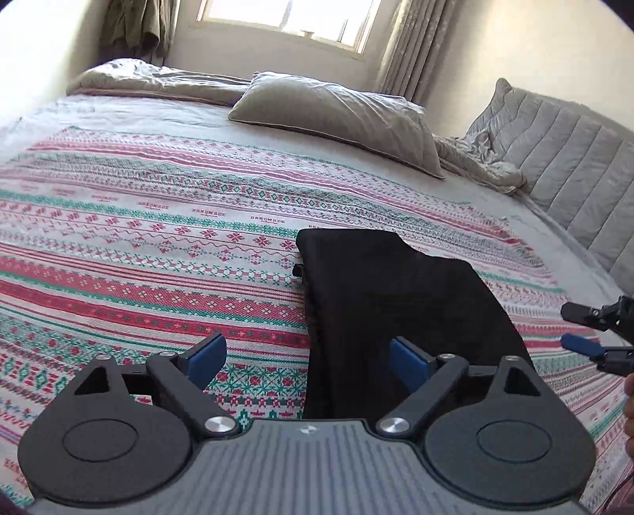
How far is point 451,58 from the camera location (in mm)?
1789

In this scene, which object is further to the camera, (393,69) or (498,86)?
(393,69)

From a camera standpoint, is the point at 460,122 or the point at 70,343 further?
the point at 460,122

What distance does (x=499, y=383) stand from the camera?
7.1cm

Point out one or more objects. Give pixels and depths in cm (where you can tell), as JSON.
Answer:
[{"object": "rumpled duvet", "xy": [475, 162], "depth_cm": 99.7}, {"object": "padded grey headboard", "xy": [562, 158]}, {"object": "black pants", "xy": [396, 285]}, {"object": "bright window", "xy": [293, 20]}, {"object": "grey pillow", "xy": [337, 115], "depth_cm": 72.0}]

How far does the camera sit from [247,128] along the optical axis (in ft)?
2.128

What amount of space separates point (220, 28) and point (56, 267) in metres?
2.385

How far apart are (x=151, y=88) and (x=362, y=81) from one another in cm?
185.1

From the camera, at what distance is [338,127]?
0.734 metres

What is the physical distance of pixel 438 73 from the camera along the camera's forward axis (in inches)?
76.68

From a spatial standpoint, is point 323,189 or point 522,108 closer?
point 323,189

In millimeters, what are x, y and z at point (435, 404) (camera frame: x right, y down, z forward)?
(33, 35, 68)

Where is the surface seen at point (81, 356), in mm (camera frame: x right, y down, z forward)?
(-152, 57, 150)

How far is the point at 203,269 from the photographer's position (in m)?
0.252

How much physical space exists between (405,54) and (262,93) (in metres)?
1.941

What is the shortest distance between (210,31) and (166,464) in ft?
8.385

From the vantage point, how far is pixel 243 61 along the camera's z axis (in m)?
1.851

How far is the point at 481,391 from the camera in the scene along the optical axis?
8.4 centimetres
